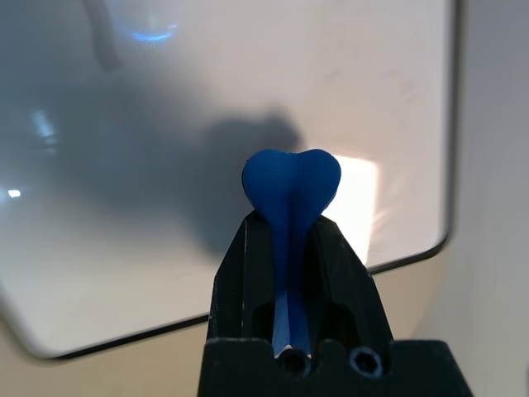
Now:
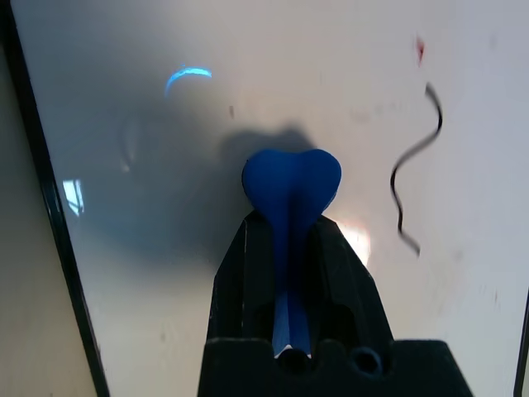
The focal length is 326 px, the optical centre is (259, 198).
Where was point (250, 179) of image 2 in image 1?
moved
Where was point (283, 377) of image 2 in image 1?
on the gripper
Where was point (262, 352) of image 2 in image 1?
on the gripper
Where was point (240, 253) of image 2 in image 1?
on the gripper
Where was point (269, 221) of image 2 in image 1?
on the gripper
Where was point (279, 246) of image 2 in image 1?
on the gripper
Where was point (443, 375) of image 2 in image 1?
on the gripper
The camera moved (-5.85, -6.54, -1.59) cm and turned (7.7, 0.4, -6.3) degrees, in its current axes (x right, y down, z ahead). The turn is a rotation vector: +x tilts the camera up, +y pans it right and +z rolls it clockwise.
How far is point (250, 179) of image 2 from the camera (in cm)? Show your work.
Match in image 1: it moved, so can't triangulate
Depth by eye ≈ 10.8 cm
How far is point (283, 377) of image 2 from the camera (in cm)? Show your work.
Match in image 1: it moves with the camera, so can't triangulate
Depth by eye ≈ 5.8 cm
